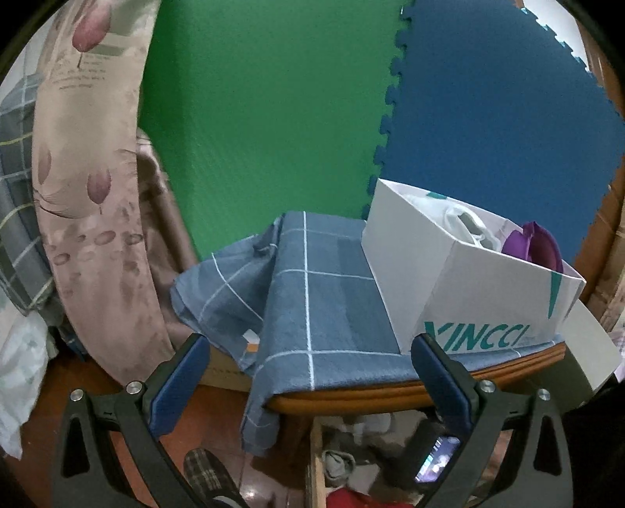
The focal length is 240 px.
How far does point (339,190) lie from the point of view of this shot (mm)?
Approximately 520 mm.
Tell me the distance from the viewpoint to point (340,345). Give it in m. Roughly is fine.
I'd estimate 0.19 m.
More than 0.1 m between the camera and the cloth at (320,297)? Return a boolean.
true
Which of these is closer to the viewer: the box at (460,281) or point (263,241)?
It's the box at (460,281).
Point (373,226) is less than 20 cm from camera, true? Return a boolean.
false
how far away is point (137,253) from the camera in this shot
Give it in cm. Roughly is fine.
Looks like 40 cm.
